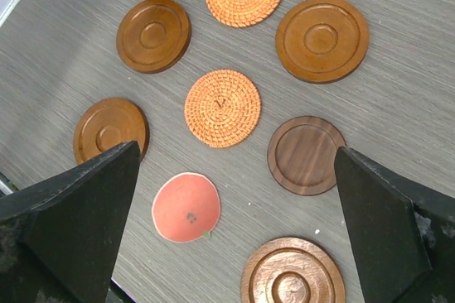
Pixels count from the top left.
On a centred gripper, which side is a bumper pad against the wooden coaster near 322,28 least needed, right or left?
Answer: Left.
If this photo were printed and then turned round through a full circle, which side would the wooden coaster near 322,28 be on, left or right?
Answer: Right.
